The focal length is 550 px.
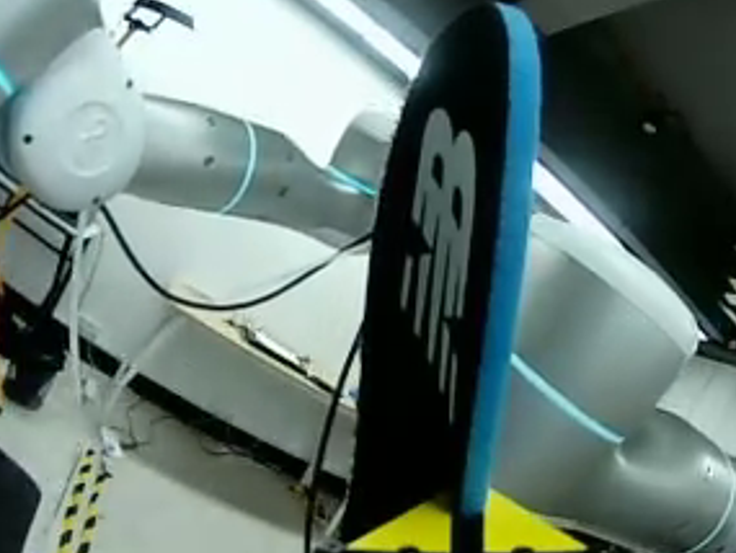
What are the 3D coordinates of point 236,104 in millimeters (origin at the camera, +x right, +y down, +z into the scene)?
(-779, -980, 2972)

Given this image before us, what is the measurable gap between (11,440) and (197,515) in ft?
3.045

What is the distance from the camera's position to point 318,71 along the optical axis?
10.212 ft

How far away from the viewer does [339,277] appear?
3.274 meters

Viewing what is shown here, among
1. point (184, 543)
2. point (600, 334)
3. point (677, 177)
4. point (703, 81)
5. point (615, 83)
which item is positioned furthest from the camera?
point (677, 177)

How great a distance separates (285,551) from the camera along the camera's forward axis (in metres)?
2.397

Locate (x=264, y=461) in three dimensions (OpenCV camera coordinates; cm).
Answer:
(-69.4, 117.0, 333.5)

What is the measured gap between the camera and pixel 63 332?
2775 mm

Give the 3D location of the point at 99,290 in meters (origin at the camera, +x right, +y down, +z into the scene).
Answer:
(-1.555, 0.064, 2.863)

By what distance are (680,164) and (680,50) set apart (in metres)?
0.981

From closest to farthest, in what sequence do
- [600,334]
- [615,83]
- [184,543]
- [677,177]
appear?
[600,334], [184,543], [615,83], [677,177]

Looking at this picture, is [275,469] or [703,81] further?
[275,469]

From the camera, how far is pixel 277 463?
335.8 centimetres

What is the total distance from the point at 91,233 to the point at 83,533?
1.642 m

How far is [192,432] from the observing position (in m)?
3.111

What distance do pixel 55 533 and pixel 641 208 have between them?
12.346ft

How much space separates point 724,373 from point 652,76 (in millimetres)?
2848

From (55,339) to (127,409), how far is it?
650mm

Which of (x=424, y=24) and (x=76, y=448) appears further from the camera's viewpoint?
(x=424, y=24)

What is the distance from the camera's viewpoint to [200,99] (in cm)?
290.4

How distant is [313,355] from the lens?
324.3cm

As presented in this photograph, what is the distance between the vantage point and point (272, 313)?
315.4 cm
